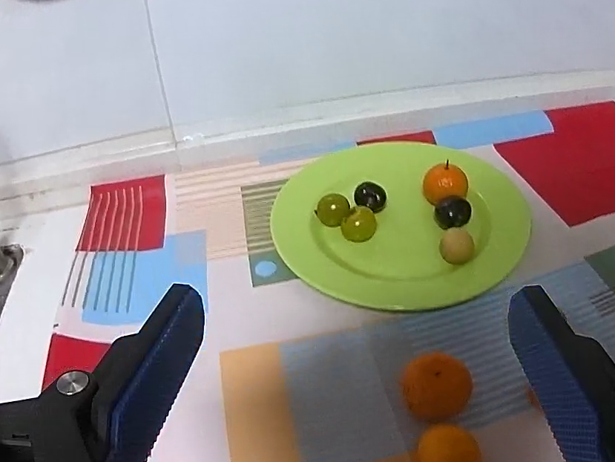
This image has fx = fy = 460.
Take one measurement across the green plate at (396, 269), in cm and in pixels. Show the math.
True span: about 21.6 cm
Opposite edges: (271, 226), (530, 226)
Span in the image = 530 - 271 = 259 px
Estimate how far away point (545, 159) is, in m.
0.474
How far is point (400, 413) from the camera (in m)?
0.246
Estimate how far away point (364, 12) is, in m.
0.438
